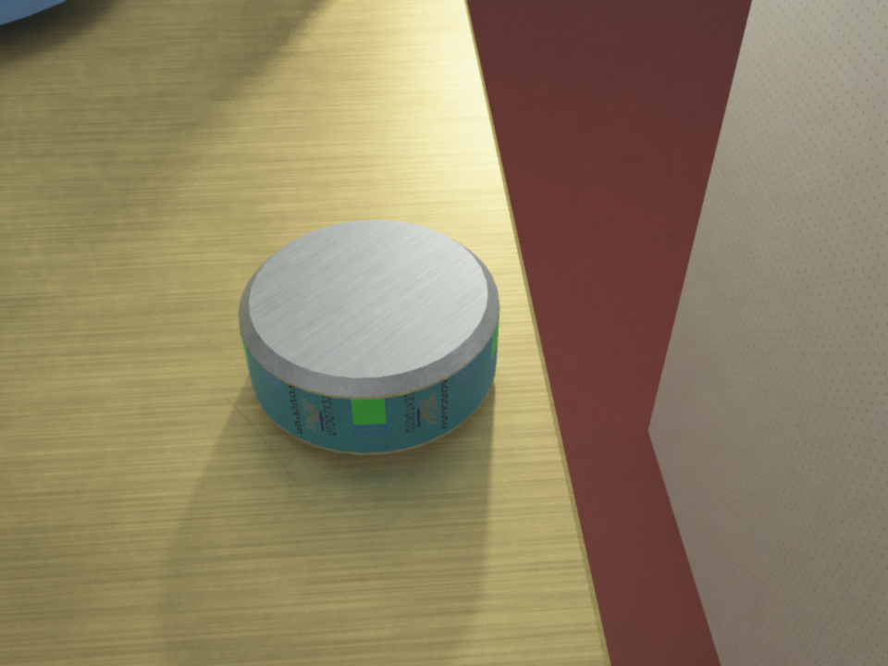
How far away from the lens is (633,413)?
4.525 ft

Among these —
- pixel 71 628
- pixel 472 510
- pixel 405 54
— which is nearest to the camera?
pixel 71 628

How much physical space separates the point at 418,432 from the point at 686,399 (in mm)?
946

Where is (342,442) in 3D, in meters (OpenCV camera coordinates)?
(-0.031, 0.034, 0.276)

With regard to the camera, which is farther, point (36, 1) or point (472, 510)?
point (36, 1)

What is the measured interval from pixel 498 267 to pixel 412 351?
0.09m

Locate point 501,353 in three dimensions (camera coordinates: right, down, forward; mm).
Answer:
(21, 7, 317)

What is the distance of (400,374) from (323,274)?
0.174 feet

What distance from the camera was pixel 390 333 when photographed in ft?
0.90

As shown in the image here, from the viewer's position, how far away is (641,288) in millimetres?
1593

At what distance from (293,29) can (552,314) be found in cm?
108.5

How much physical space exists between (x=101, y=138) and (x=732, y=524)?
840 mm

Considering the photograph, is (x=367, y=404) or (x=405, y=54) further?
(x=405, y=54)

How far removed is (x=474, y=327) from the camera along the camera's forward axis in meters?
0.28

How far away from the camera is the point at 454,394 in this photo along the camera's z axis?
0.900ft

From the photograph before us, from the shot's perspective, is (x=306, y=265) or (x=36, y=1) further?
(x=36, y=1)

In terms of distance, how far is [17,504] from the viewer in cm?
27.1

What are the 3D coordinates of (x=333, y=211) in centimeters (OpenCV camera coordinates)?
(-4.7, -5.2, 37.8)

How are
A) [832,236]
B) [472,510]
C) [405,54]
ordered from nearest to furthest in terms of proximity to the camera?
1. [472,510]
2. [405,54]
3. [832,236]

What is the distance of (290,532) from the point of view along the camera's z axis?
0.26 metres

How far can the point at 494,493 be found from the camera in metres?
0.27

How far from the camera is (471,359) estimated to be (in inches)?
10.68
